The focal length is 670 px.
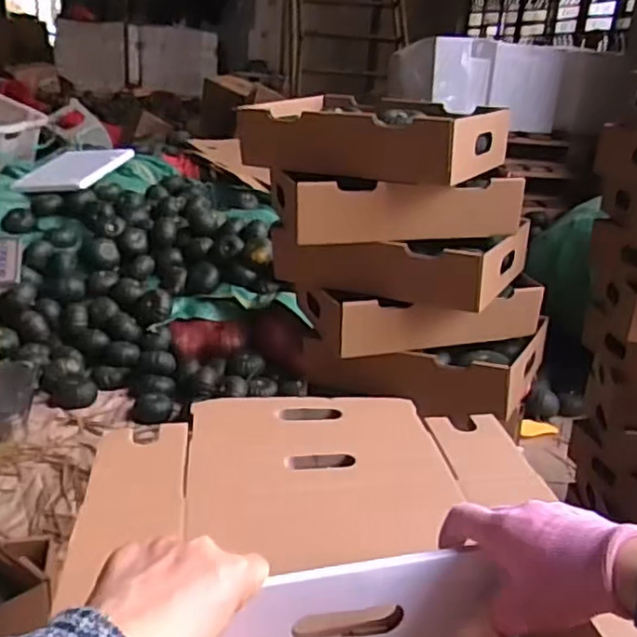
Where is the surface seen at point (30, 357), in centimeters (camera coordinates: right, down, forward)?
(-78.2, 10.6, 190.6)

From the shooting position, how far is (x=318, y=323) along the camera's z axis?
3.454ft

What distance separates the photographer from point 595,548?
35.2cm

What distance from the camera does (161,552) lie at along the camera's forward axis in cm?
37.7

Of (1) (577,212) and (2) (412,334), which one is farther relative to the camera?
(1) (577,212)

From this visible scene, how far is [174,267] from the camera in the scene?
2.053 metres

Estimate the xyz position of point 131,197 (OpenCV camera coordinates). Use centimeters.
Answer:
(-61.3, -39.9, 228.9)

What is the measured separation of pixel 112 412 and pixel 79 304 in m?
0.409

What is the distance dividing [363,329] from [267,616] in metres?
0.585

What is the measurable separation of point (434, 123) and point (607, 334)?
590 millimetres

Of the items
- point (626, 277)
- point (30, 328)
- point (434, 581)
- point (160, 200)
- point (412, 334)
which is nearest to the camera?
point (434, 581)

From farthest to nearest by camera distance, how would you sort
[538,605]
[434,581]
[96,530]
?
1. [96,530]
2. [434,581]
3. [538,605]

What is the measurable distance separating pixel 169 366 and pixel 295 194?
3.407 ft

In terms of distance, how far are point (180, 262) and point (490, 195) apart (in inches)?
50.92

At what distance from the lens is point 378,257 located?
37.54 inches

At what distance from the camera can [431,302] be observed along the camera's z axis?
955 millimetres

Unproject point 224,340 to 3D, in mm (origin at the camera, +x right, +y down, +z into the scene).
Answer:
(-264, 63, 1950)

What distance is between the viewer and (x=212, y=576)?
14.27 inches

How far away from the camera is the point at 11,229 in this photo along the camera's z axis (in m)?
2.261

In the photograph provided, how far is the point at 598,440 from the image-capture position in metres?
1.275

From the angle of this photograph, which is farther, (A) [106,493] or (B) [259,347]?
(B) [259,347]

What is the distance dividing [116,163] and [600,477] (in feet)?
6.471

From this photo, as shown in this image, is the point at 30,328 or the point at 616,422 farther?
the point at 30,328
